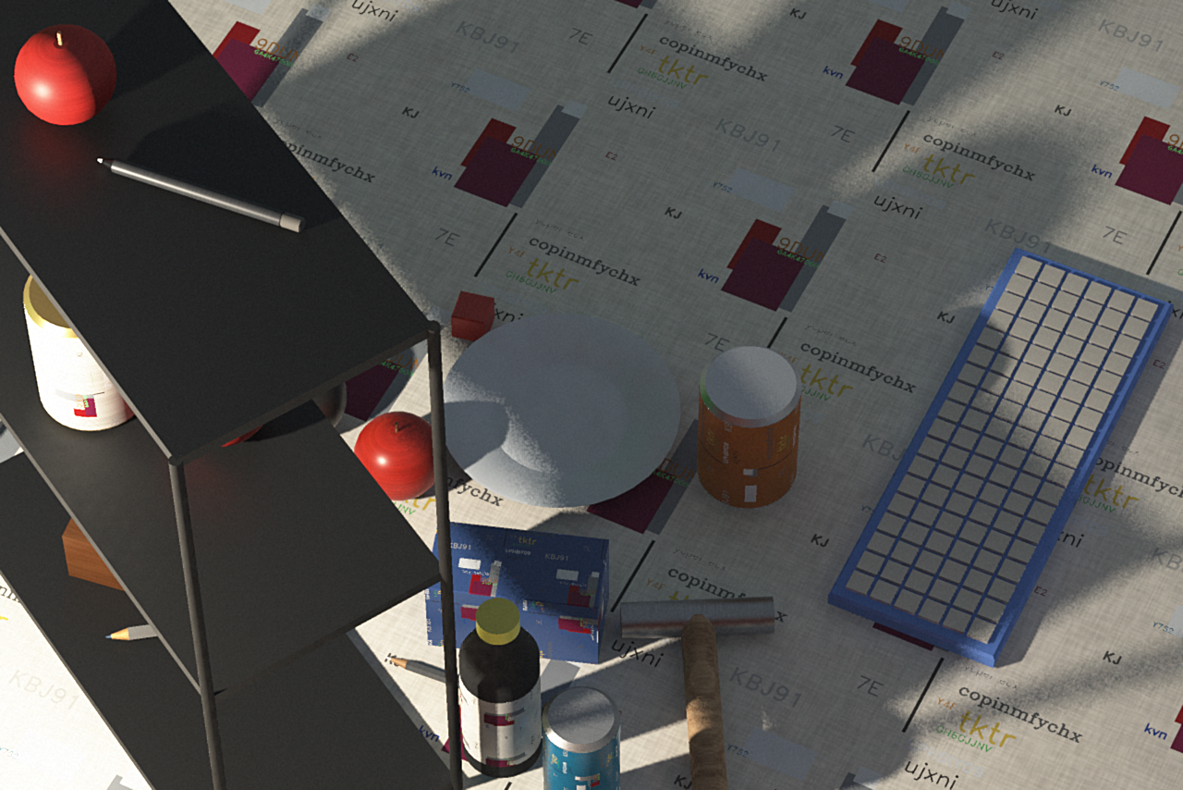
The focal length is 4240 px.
Straight-line distance, the hammer at 701,664 to the bottle at 500,692: 0.18 meters.
Looking at pixel 268,334 and pixel 1042,344, the camera sits closer to pixel 268,334.
Between the box at 531,579 and the plate at 560,410, the distance is 0.21 meters.
The box at 531,579 appears at a camera distance of 3.01 meters.
Measured from the camera, the bottle at 500,692 is 2.90 meters away.
